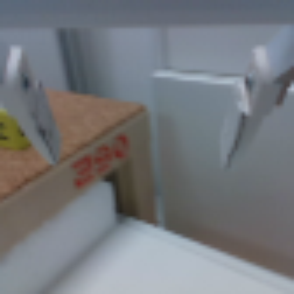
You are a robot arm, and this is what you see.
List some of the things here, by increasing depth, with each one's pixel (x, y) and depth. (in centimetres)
- white foam block: [33, 264]; 30.7 cm
- yellow object: [12, 134]; 31.6 cm
- wooden stool: [103, 138]; 34.8 cm
- white panel: [138, 257]; 35.5 cm
- white panel: [204, 50]; 41.6 cm
- white panel: [250, 201]; 44.6 cm
- white panel: [117, 61]; 96.6 cm
- white panel: [40, 43]; 102.9 cm

